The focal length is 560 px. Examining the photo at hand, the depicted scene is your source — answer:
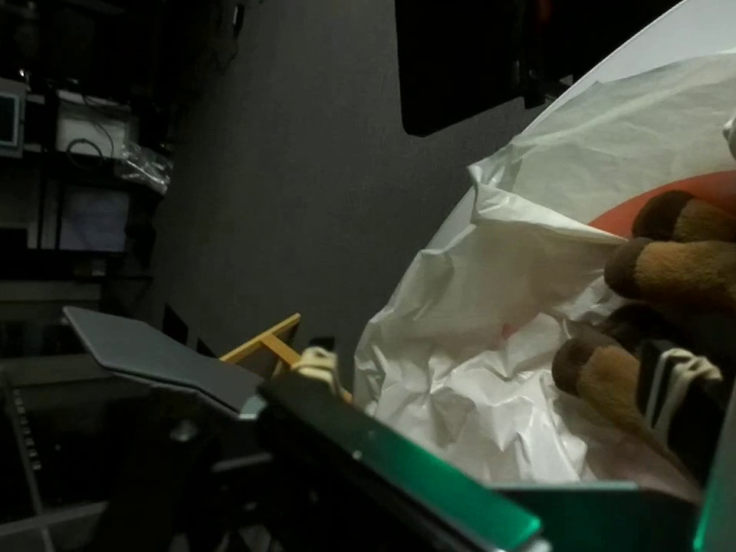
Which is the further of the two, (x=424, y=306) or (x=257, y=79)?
(x=257, y=79)

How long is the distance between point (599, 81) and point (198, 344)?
10.717ft

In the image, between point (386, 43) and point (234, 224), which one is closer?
point (386, 43)

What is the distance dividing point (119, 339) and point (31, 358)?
2314 mm

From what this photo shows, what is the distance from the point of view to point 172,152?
372.4 centimetres

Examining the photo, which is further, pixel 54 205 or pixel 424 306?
pixel 54 205

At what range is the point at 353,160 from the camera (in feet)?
6.872

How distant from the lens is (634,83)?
0.281m

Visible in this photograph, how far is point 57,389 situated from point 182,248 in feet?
3.743

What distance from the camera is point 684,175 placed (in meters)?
0.261

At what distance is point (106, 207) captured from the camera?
13.499 feet

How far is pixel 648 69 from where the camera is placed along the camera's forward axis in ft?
0.904

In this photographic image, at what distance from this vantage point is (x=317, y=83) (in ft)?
7.549

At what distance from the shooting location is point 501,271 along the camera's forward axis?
27.7cm

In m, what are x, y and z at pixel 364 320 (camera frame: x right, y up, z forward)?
(-0.012, -0.159, 2.030)

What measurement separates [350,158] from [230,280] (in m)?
1.177

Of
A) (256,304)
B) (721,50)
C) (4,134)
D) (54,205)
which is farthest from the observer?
(54,205)

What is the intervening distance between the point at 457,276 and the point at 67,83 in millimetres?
4110

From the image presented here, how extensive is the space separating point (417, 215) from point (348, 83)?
0.658m

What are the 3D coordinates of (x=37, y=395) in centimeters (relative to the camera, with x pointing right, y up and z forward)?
(-197.6, -71.4, 341.7)

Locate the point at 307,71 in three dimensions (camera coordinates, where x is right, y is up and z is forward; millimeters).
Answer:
(-251, 853, 2358)

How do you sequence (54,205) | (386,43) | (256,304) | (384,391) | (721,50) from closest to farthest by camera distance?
1. (721,50)
2. (384,391)
3. (386,43)
4. (256,304)
5. (54,205)

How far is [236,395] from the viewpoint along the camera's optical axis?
169.2cm
